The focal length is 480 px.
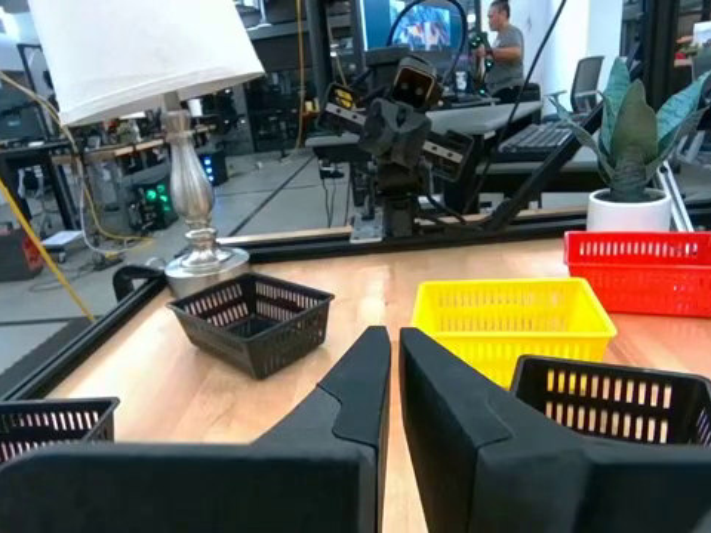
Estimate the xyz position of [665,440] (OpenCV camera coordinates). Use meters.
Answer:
(0.197, 0.111, 0.305)

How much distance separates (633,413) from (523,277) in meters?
0.30

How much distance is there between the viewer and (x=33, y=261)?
3541mm

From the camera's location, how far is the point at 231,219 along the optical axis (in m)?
4.24

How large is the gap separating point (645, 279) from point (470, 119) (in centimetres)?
83.7

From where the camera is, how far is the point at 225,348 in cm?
45.2

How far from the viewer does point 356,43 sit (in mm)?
959

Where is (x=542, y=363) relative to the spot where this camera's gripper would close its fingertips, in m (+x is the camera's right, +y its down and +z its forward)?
(0.120, 0.046, 0.219)

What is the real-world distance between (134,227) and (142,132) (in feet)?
3.12

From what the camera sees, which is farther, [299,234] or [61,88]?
[299,234]

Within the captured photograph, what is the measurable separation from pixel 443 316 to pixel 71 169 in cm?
421.8

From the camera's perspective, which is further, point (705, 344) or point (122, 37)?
point (122, 37)

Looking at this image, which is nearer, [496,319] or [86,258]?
[496,319]

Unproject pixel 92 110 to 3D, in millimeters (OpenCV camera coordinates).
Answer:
(-288, -171, 517)

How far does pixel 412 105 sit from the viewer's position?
22.52 inches

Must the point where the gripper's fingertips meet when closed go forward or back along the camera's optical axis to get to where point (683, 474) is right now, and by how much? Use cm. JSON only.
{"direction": "back", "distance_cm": 7.5}

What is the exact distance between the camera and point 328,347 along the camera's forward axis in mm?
489

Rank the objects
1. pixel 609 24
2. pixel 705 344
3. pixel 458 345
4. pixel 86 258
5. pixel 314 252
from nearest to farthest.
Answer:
pixel 458 345
pixel 705 344
pixel 314 252
pixel 86 258
pixel 609 24

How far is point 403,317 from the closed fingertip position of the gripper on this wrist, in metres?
0.43

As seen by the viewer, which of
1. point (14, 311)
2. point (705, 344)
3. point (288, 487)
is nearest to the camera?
point (288, 487)

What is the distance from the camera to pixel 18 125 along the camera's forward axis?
3.69 m

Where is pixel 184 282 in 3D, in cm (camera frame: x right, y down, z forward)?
(-23.4, 2.1, 65.1)

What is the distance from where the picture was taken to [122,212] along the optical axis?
394.9 centimetres

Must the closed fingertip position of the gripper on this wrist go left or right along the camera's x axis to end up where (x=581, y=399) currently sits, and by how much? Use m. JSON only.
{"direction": "right", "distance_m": 0.144}

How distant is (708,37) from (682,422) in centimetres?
482.9

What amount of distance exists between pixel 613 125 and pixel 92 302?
10.065ft

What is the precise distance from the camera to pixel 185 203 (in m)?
0.65
